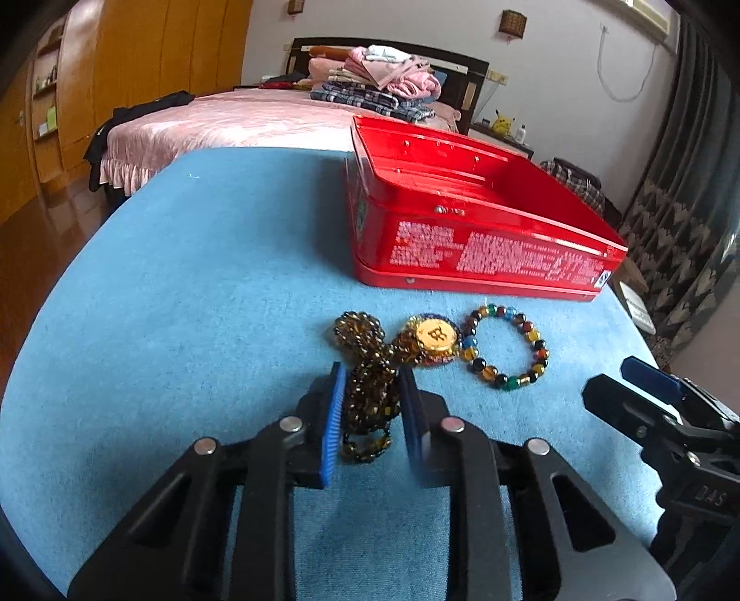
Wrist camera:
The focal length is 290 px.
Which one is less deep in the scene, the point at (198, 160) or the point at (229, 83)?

The point at (198, 160)

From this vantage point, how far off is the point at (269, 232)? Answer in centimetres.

20.1 centimeters

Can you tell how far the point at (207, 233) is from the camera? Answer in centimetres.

18.8 centimeters

